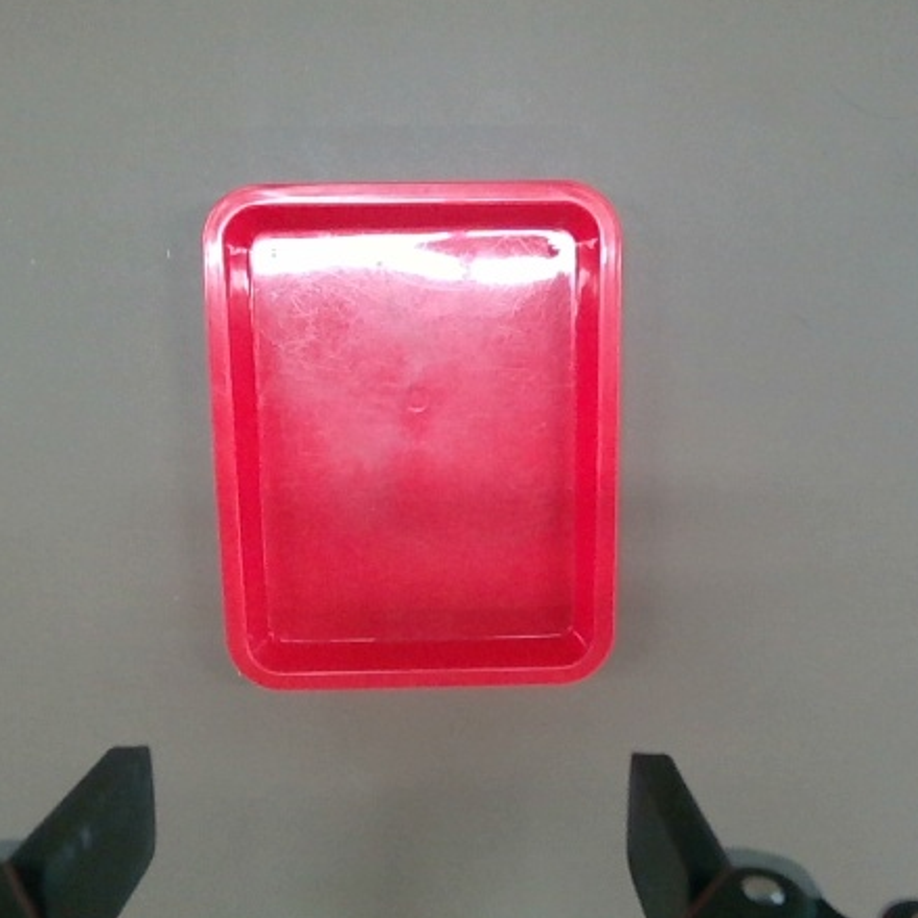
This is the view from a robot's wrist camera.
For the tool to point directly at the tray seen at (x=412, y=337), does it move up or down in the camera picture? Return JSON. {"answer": "up"}
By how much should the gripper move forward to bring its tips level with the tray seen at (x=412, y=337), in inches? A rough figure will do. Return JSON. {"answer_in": 16}
